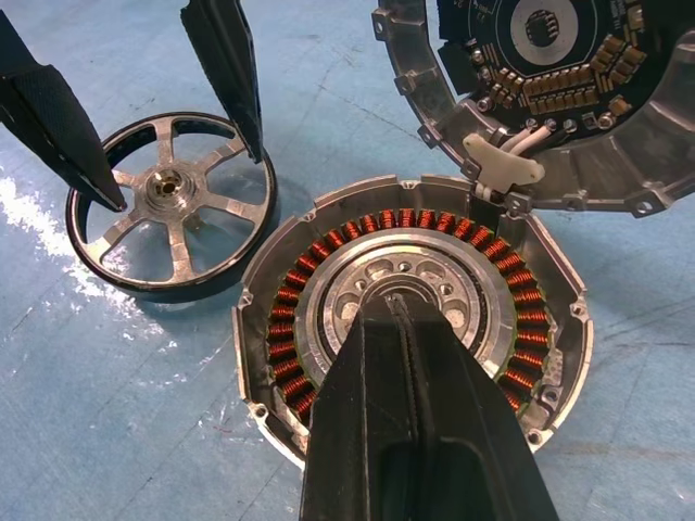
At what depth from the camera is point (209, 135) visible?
23.7 centimetres

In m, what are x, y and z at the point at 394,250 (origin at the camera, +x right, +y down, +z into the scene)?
(0.016, -0.003, 0.135)

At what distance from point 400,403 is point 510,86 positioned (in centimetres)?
9.0

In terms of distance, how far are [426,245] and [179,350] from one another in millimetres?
101

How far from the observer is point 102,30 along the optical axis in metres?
0.35

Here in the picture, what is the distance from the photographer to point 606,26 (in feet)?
0.29

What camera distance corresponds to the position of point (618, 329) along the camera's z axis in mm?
137

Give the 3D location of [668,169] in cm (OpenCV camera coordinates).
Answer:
(7.0, -2.0, 9.2)

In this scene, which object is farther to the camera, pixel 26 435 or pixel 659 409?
pixel 26 435

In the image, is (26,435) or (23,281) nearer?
(26,435)

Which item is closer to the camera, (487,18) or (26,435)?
(487,18)

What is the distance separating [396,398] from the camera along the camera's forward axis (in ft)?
0.21

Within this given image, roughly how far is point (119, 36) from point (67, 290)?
0.794 ft

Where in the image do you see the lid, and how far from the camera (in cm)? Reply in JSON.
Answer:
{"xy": [544, 77], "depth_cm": 10.4}

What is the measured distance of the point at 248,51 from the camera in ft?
0.45

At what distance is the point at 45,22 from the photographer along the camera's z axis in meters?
0.38

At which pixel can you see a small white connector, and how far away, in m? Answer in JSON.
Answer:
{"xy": [501, 164], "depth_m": 0.122}

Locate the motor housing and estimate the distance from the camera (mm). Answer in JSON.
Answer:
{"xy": [462, 265], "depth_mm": 128}

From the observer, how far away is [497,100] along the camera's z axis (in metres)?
0.12

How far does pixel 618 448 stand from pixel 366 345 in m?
0.09
